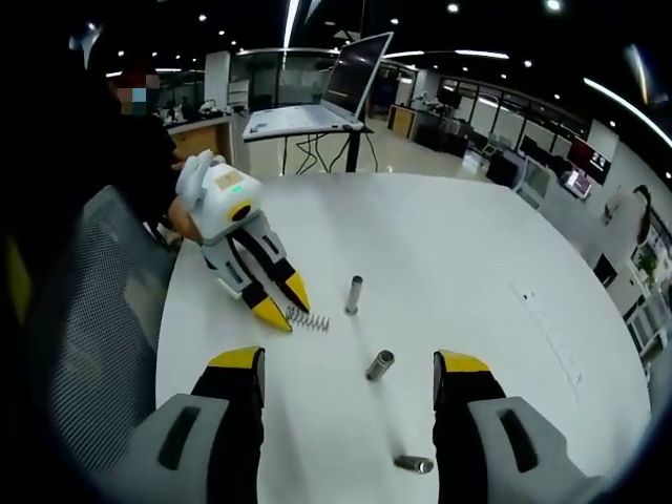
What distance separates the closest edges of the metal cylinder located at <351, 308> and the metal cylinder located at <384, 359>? Around 0.07 m.
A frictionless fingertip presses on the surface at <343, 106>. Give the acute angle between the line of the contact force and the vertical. Around 76°.
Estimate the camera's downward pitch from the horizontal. Around 42°.
